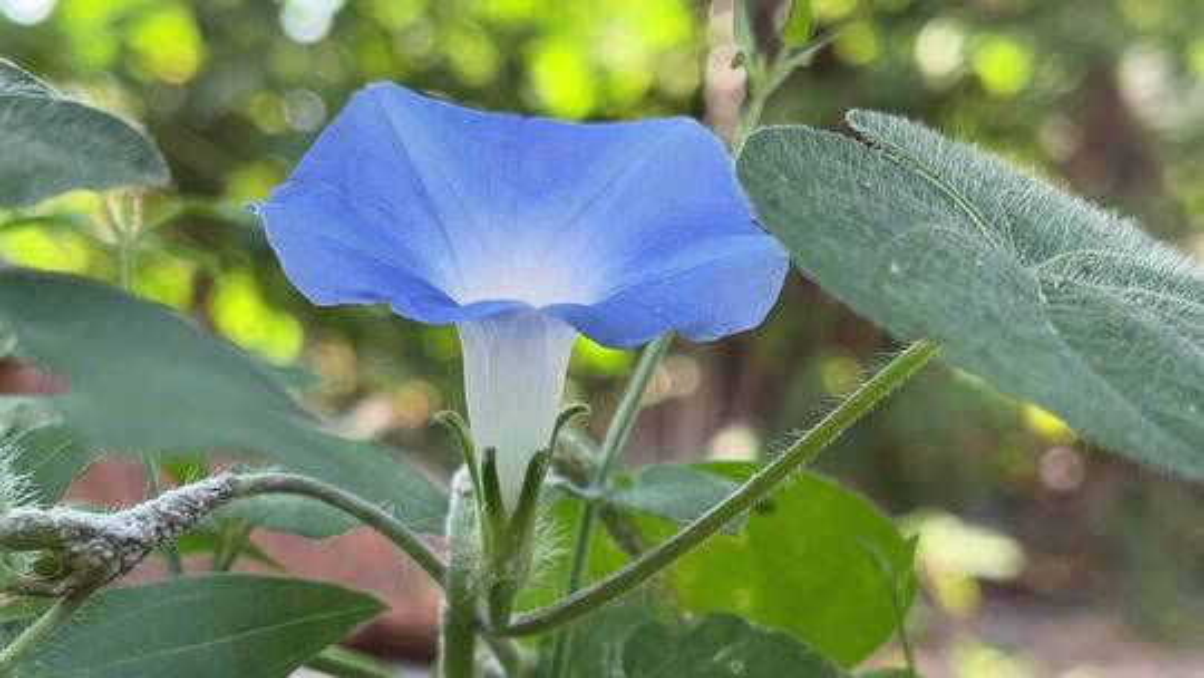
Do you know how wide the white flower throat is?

0.9 cm.

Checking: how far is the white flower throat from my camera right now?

22.0 cm.

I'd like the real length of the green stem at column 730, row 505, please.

4.6 cm.

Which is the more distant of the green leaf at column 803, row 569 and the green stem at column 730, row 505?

The green leaf.

